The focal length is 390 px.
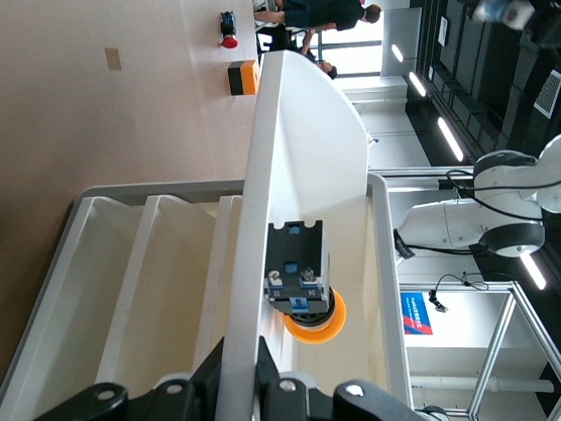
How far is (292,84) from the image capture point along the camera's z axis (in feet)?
0.79

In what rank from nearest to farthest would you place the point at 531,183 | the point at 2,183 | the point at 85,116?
the point at 2,183, the point at 85,116, the point at 531,183

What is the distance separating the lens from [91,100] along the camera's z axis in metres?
0.40

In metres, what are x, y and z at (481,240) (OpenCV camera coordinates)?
(0.412, 0.062, 0.811)

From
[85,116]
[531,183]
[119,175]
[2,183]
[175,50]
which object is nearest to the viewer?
[2,183]

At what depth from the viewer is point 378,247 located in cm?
30.0

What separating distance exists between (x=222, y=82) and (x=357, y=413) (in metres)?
0.92

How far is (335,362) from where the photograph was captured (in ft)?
1.02

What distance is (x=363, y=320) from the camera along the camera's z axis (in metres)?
0.33

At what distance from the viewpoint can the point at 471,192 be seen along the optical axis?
0.85 metres

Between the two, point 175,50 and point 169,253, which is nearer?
point 169,253

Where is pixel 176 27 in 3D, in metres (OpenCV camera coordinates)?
(-0.172, -0.301, 0.635)

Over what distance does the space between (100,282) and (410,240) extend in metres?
0.75

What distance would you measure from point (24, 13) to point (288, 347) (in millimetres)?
335

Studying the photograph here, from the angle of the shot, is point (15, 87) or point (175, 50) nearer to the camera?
point (15, 87)

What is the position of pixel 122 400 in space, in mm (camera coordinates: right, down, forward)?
(-44, 53, 108)

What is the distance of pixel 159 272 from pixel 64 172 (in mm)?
130

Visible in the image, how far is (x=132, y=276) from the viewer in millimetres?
309

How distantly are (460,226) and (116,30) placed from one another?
0.73 m

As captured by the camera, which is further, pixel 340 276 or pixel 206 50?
pixel 206 50

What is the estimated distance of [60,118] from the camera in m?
0.35

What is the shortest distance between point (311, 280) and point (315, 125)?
0.12m

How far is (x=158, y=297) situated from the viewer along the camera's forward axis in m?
0.33
